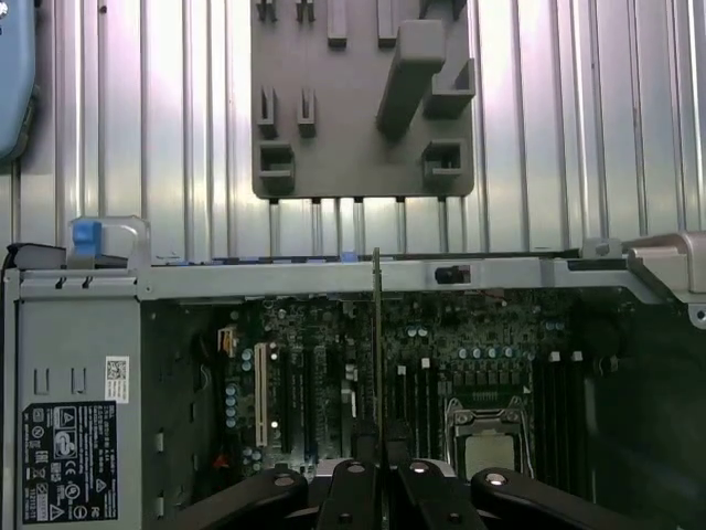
Depth reading at the spot at <695, 265>? No need to be exact. Write numbers in words.
Answer: twenty-five centimetres
Check whether the distance from the camera to the spot at <6, 321> is below 10 centimetres. Reply YES or NO.
Answer: NO
Answer this for the image: the spot at <103, 278> closer to the camera than the spot at <316, 433>? Reply YES or NO.
Answer: YES
need distance the motherboard @ <321, 364> to the spot at <316, 433>
No need to be exact. Write numbers in words.
Answer: six centimetres
please estimate depth for the motherboard @ <321, 364>
No need to be exact. Write numbers in words.
Answer: thirty-eight centimetres
Depth ordering question: the spot at <483, 491> in front of the spot at <634, 77> relative to the camera? Reply YES or NO.
Answer: YES
Please compute the straight-line distance between the spot at <103, 278> and the spot at <6, 321>. No need to be exact. Write numbers in words.
Answer: five centimetres
Does the spot at <117, 307> lie beyond 10 centimetres of the camera? Reply YES or NO.
Answer: YES
